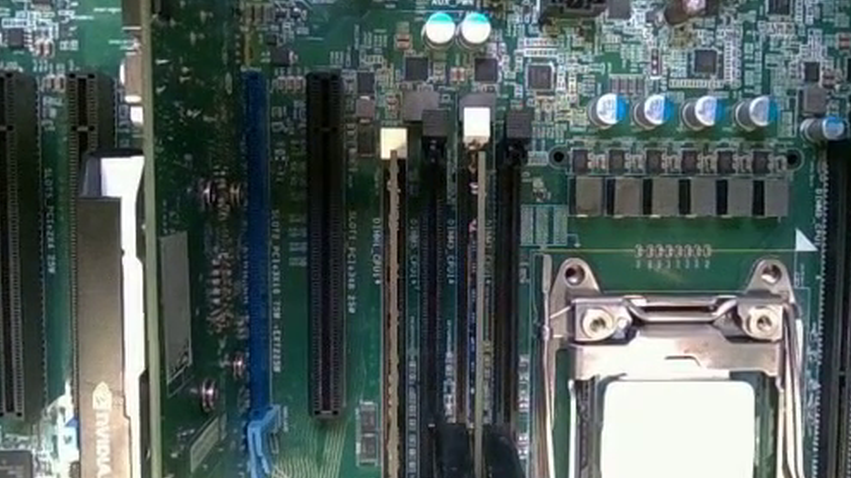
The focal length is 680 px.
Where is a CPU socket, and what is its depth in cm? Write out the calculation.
Position in the image: (685, 380)
Endpoints: (544, 402), (803, 402)
Size in the image = 803 - 544 = 259 px
Real size ≈ 7.3 cm
Depth = focal length * real size / size in the image = 680 * 7.3 / 259 = 19.2 cm
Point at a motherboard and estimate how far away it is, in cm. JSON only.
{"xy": [425, 128], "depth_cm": 16.5}
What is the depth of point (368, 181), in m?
0.184
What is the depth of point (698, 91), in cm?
18.6
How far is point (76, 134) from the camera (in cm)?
17.4
